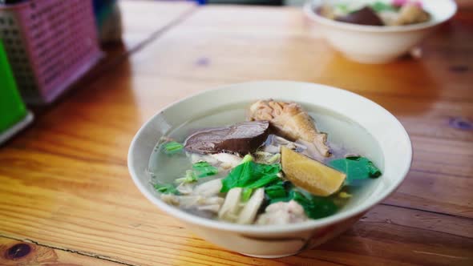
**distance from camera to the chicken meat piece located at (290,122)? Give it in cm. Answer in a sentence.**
The image puts the chicken meat piece located at (290,122) at a depth of 42.5 cm.

